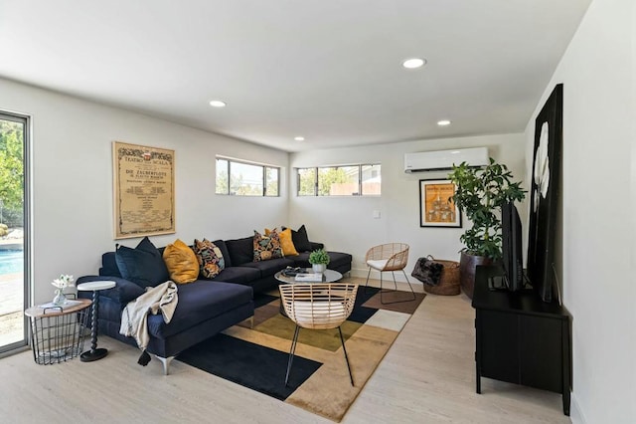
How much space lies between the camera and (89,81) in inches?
111

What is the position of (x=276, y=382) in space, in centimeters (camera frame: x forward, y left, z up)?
(243, 31, -129)

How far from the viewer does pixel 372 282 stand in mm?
5637

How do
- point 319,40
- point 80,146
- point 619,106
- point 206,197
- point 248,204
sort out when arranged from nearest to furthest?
1. point 619,106
2. point 319,40
3. point 80,146
4. point 206,197
5. point 248,204

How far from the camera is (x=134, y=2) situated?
1.71 meters

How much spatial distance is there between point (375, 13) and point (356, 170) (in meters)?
4.30

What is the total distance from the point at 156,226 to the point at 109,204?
596 millimetres

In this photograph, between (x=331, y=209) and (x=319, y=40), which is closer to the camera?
(x=319, y=40)

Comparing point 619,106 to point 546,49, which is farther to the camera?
point 546,49

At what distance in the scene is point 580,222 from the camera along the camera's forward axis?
189 centimetres

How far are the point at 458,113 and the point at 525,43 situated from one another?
1.70m

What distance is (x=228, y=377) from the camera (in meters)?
2.50

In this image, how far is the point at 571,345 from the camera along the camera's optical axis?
206cm

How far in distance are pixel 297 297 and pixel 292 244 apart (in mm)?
3165

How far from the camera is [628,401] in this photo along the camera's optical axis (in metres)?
1.30

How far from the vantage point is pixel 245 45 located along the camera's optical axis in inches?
85.6

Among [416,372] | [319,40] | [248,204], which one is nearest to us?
[319,40]

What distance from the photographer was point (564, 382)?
2.06 m

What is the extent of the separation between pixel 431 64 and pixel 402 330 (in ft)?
8.60

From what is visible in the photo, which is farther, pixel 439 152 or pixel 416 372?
pixel 439 152

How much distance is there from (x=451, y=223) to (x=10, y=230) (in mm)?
5457

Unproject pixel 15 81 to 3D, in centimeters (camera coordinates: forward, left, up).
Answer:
(281, 266, 115)

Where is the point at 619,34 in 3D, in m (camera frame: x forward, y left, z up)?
(1.41, -1.32, 0.78)
